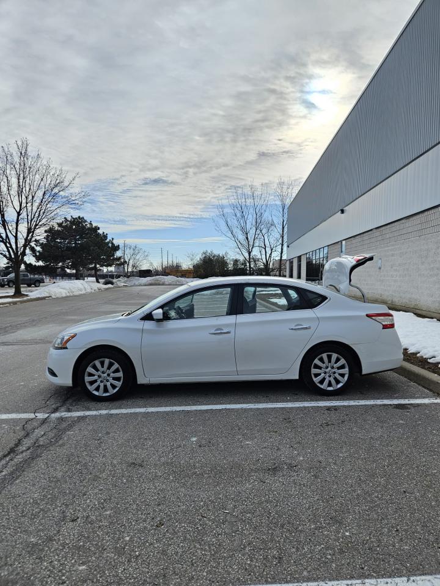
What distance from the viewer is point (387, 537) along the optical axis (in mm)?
2338

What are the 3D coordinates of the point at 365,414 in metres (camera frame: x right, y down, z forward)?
(1.60, 1.33, 4.34)

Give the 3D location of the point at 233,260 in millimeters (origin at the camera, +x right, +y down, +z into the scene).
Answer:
(1771, -4323, 53375)

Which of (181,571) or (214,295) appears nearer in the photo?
(181,571)

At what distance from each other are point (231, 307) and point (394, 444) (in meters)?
2.36

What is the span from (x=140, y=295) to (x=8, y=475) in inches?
1123

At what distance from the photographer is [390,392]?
5117mm

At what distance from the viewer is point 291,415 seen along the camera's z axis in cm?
433

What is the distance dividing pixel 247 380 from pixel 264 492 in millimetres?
2233

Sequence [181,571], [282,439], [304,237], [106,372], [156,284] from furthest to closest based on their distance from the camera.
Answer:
1. [156,284]
2. [304,237]
3. [106,372]
4. [282,439]
5. [181,571]

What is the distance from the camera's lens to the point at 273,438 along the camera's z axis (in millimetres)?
3732

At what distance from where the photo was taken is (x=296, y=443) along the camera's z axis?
3.62 m

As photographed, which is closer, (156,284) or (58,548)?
(58,548)

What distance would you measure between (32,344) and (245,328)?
645 centimetres

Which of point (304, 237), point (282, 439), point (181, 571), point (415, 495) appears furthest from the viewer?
point (304, 237)

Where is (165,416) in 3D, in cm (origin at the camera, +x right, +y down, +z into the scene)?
(-60, 136, 434)

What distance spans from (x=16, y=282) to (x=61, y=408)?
86.7ft

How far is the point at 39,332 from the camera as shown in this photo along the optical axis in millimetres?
11133

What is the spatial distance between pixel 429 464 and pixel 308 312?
224cm

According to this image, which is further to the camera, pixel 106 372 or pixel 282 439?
pixel 106 372

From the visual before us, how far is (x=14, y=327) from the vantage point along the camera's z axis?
12.4 meters

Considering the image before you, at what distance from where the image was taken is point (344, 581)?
202 centimetres

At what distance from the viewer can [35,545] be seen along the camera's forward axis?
2.31 metres
